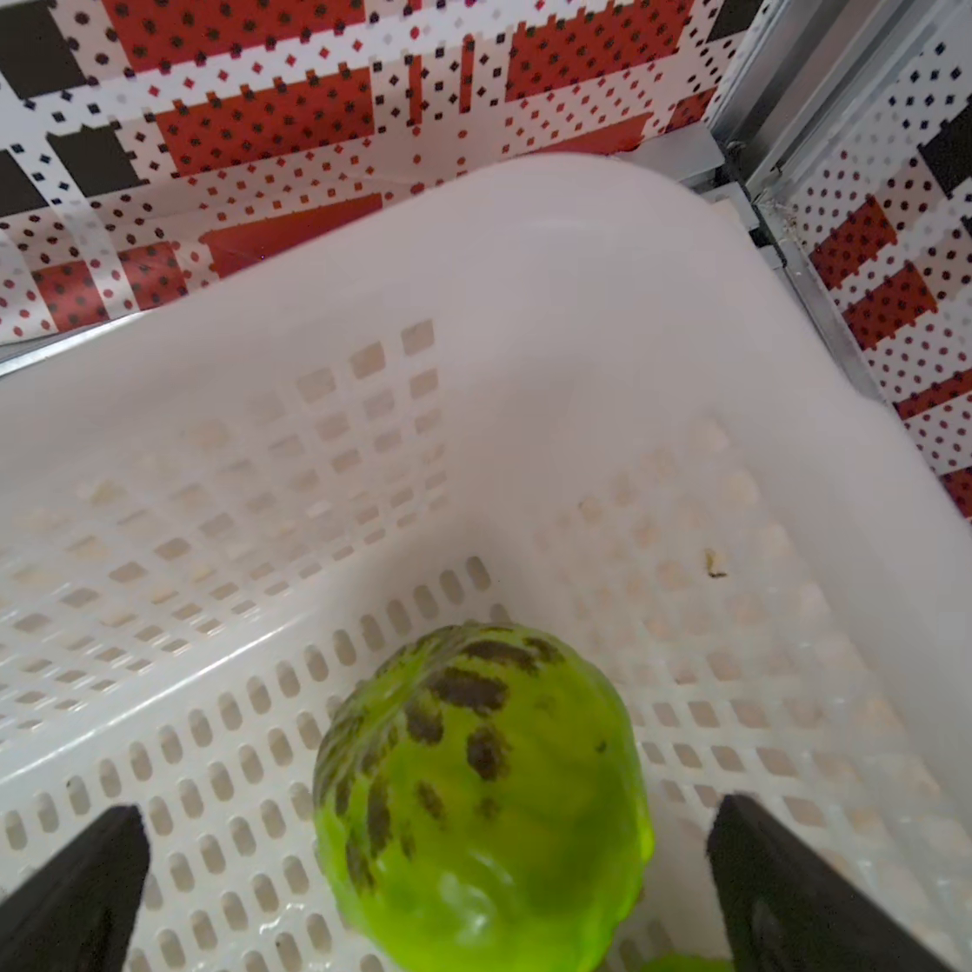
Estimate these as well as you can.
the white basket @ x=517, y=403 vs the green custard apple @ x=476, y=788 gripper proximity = the green custard apple
